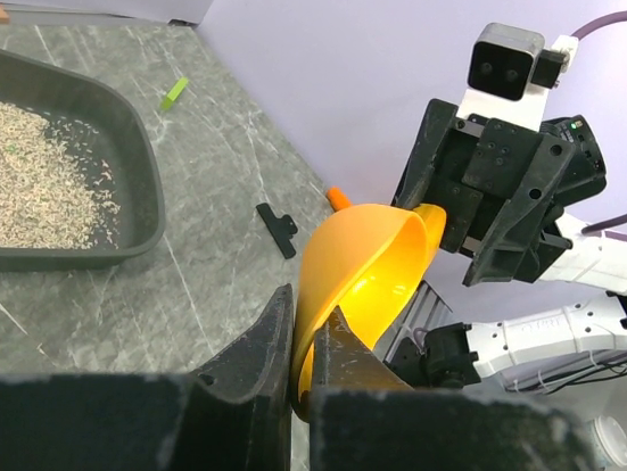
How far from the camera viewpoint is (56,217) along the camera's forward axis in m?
0.49

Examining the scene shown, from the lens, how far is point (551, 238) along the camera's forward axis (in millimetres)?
410

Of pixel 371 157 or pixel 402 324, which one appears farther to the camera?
pixel 371 157

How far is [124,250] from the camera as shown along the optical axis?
454mm

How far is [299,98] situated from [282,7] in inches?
6.55

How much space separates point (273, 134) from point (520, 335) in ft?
1.87

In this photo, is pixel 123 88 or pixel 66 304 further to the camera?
pixel 123 88

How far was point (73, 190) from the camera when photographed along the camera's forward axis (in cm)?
52.2

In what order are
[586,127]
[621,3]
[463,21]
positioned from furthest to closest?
[463,21] → [621,3] → [586,127]

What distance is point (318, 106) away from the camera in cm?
88.8

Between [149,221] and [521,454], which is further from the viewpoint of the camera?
[149,221]

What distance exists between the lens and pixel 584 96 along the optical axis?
0.68 meters

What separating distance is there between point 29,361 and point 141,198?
0.22 metres

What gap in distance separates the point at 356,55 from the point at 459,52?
0.18m

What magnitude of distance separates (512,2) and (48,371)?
2.567ft

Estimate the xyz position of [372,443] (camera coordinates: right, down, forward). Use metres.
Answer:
(0.004, 0.015, 0.031)

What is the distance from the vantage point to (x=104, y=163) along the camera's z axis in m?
0.57

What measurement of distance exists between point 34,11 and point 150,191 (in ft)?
1.20

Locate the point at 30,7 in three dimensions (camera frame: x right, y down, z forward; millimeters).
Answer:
(-408, -329, 659)

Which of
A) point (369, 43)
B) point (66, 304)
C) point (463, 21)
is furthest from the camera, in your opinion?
point (369, 43)

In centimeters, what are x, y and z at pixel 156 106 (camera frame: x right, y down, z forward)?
(-24.4, -20.1, 70.4)

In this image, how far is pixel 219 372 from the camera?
0.264ft

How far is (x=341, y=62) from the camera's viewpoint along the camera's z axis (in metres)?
0.83
